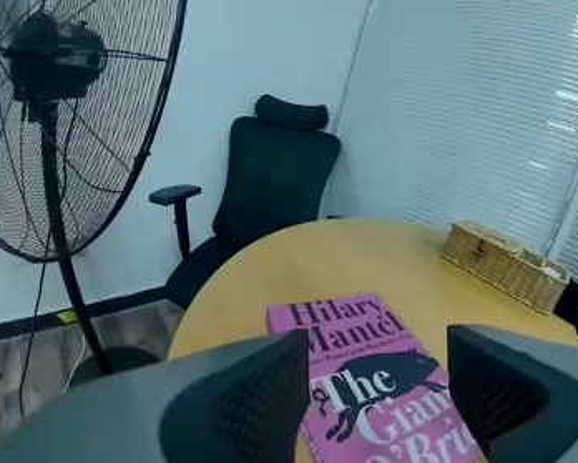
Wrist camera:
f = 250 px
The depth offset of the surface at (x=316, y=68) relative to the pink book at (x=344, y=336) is 83.8 cm.
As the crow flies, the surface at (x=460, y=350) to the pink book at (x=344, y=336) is 21.4 cm.
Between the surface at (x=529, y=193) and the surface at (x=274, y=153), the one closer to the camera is the surface at (x=529, y=193).
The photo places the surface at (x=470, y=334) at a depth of 6.4 cm.
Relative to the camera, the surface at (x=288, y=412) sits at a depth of 8.4 cm.
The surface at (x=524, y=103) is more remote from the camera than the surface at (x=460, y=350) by 43.2 cm.
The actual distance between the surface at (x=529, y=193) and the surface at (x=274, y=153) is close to 101.3 cm.
